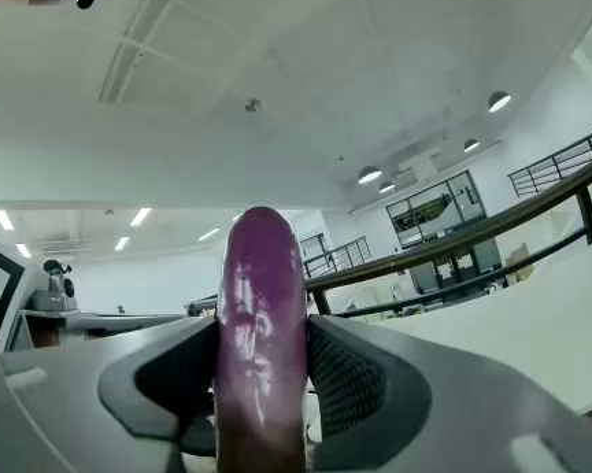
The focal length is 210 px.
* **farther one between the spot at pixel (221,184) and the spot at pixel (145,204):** the spot at pixel (221,184)
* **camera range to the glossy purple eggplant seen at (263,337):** 0.1 meters
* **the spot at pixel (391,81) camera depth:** 3.0 meters
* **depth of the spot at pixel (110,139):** 1.5 meters
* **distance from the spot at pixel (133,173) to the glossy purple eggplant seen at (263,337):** 2.5 meters
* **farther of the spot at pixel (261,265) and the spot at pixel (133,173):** the spot at pixel (133,173)
